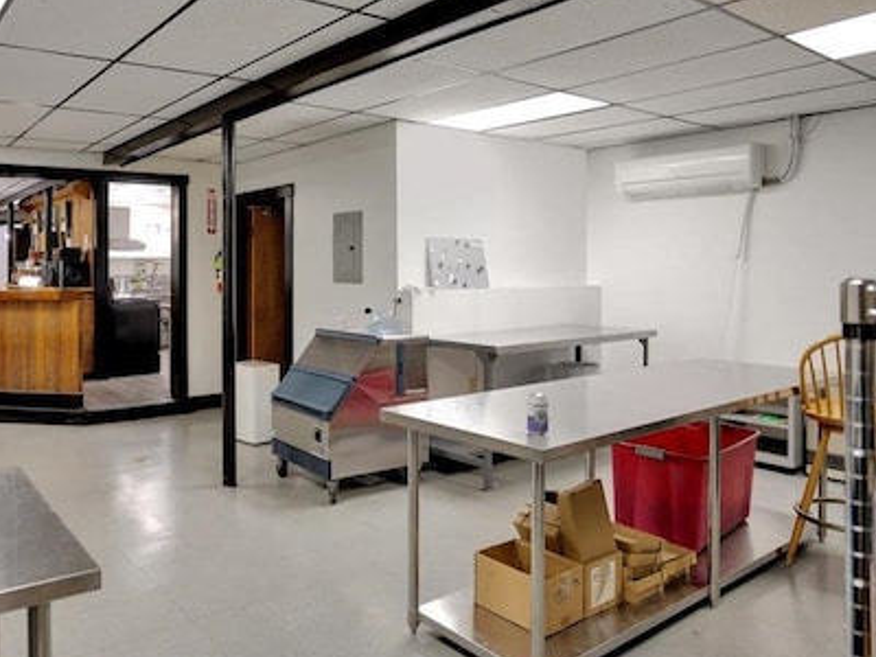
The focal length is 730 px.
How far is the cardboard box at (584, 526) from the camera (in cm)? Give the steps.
Opposite edges: (573, 485), (594, 561)
True span ≈ 30.5 cm
Span in pixels = √((594 − 573)² + (561 − 485)²) = 79 px
Depth = focal length × true span ÷ span in pixels = 730 × 30.5 ÷ 79 = 281.8 cm
